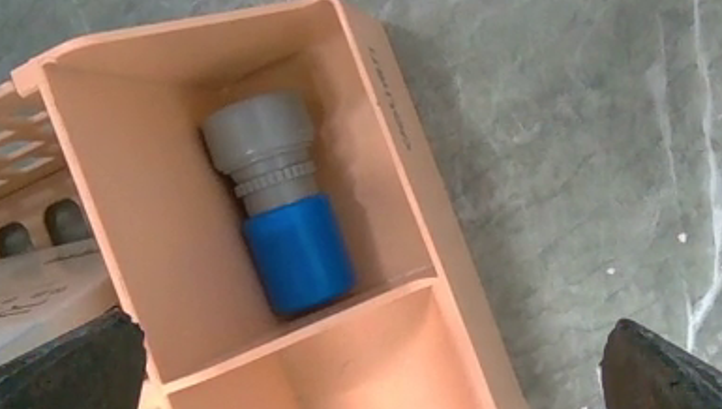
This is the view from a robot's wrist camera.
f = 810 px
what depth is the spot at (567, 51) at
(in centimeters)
24.3 cm or so.
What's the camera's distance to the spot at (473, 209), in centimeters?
It's about 25.4 cm away.
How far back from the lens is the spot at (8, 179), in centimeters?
It's about 27.6 cm away.
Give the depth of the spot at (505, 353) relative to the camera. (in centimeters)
It's 25.3 cm away.
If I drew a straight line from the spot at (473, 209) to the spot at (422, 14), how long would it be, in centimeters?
Somewhere around 6.3 cm.
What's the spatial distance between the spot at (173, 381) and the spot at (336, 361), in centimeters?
About 6.5 cm, straight-line.
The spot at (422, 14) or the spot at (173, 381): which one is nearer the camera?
Going with the spot at (173, 381).
